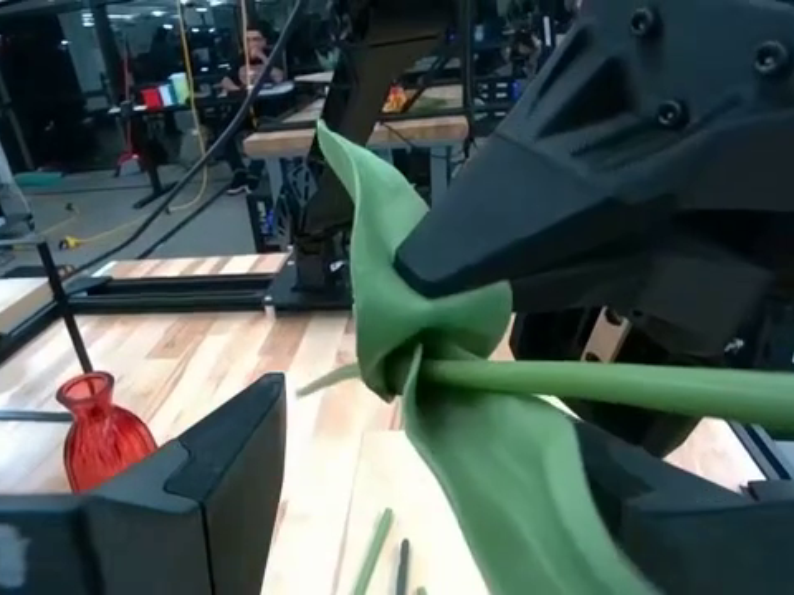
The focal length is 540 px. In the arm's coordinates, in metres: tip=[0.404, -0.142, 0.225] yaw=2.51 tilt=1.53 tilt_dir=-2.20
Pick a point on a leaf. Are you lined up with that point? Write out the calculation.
Leaf: at (492, 480)
Where the gripper would land if lowered straight down: (378, 395)
Error right in the picture ≈ 0.017 m
Error up in the picture ≈ -0.026 m
Picture right, in the arm's axes = (cos(yaw), sin(yaw)) = (cos(2.51), sin(2.51)) = (-0.807, 0.590)
Picture up, in the arm's axes = (-sin(yaw), cos(yaw)) = (-0.590, -0.807)
Move = error right × picture right + error up × picture up = 0.017 × (-0.807, 0.590) + (-0.026) × (-0.590, -0.807) = (0.002, 0.031) m
Target = tip + move = (0.404, -0.142) + (0.002, 0.031) = (0.406, -0.111) m
Distance to move = √(0.002² + 0.031²) = 0.031 m
Lined up (within 0.02 m)? 0.031 ≥ 0.02, so no
